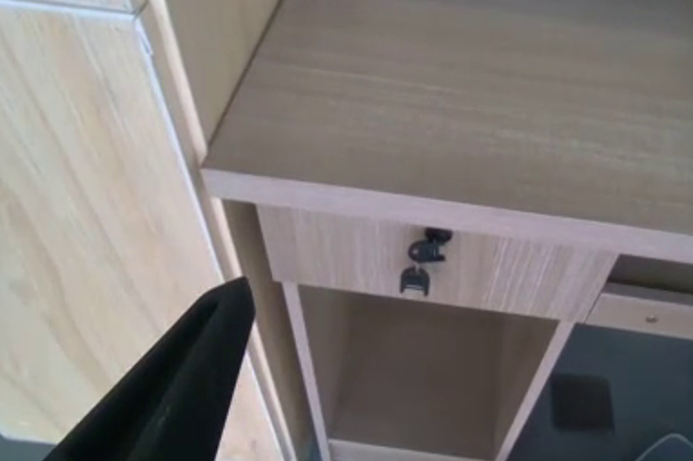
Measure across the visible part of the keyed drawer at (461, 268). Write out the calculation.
Actual size ≈ 28.7 cm
Opposite edges: (266, 242), (599, 287)
Size in pixels = √((599 - 266)² + (287 - 242)²) = 336 px
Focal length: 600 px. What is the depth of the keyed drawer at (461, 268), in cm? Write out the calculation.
Distance = focal length × actual size / size in pixels = 600 × 28.7 / 336 = 51.2 cm
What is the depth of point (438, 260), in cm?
47.3
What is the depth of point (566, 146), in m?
0.472
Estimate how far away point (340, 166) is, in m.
0.441
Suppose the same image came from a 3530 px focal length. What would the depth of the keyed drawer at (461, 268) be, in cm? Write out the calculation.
Distance = focal length × actual size / size in pixels = 3530 × 28.7 / 336 = 301.5 cm
